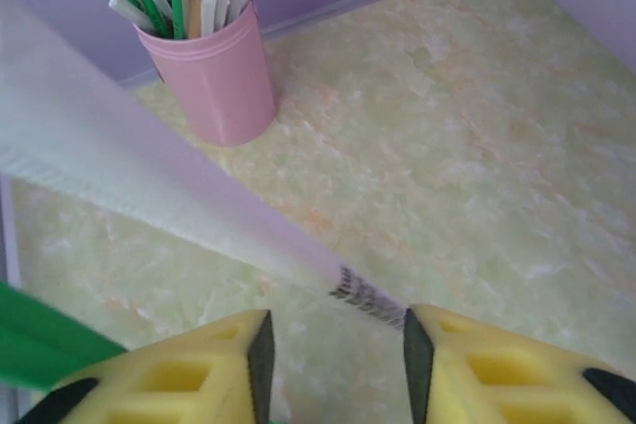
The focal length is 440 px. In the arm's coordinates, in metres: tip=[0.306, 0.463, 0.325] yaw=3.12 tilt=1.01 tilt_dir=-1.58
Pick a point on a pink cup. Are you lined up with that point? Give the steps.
Pink cup: at (221, 77)
Where the gripper would land if lowered straight down: (346, 409)
Error right in the image ~ -0.105 m
Error up in the image ~ 0.256 m
Image right, in the arm's axes = (cos(yaw), sin(yaw)) = (cos(3.12), sin(3.12)) = (-1.000, 0.022)
Image up, in the arm's axes = (-sin(yaw), cos(yaw)) = (-0.022, -1.000)
Move = error right * image right + error up * image up = -0.105 * (-1.000, 0.022) + 0.256 * (-0.022, -1.000) = (0.099, -0.258) m
Target = tip + move = (0.306, 0.463) + (0.099, -0.258) = (0.405, 0.205) m
Distance to move = sqrt(0.099**2 + (-0.258)**2) = 0.276 m
Lined up (within 0.02 m)? 0.276 >= 0.02, so no
